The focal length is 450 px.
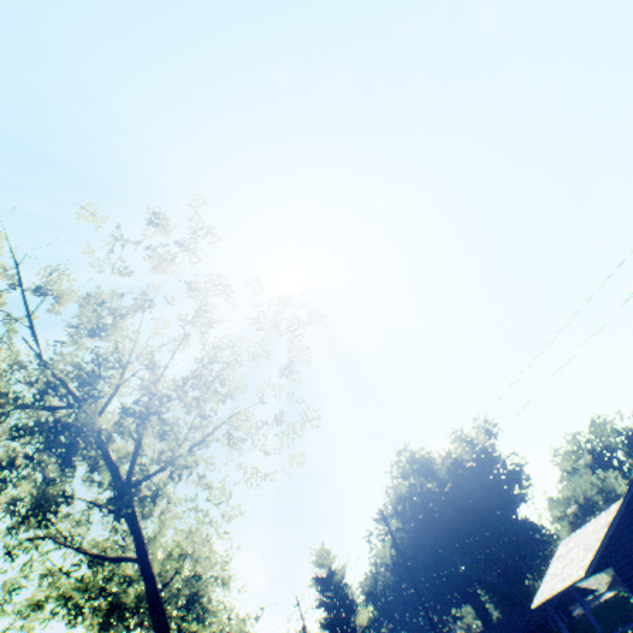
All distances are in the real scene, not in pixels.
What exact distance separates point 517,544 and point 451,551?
11823mm

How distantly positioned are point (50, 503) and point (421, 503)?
62460mm

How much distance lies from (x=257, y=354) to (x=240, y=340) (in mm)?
1188

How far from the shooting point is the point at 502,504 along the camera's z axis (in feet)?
215

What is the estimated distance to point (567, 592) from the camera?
2374 inches

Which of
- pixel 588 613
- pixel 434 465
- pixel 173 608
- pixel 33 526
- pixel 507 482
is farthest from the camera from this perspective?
pixel 434 465

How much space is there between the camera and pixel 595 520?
1111 inches

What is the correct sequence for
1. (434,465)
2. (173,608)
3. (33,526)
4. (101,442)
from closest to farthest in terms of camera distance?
1. (101,442)
2. (173,608)
3. (33,526)
4. (434,465)

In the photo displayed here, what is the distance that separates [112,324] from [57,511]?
1066cm

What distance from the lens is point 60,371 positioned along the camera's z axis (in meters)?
17.4

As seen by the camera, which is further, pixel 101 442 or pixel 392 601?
pixel 392 601

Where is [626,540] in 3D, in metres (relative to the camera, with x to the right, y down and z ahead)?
(15.07, 10.80, 22.47)

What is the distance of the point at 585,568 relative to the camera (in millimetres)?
23578

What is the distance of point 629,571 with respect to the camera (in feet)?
73.4

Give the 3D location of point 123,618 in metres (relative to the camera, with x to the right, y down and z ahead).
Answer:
(-15.69, 24.55, 39.57)

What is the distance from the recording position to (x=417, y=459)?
77.3m

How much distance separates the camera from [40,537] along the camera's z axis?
18812mm

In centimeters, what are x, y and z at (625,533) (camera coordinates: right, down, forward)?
(1505, 1050, 2252)

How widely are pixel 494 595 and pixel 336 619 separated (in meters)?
26.1

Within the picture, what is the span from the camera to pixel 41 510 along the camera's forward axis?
21032 millimetres

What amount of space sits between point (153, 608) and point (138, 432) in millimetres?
6095
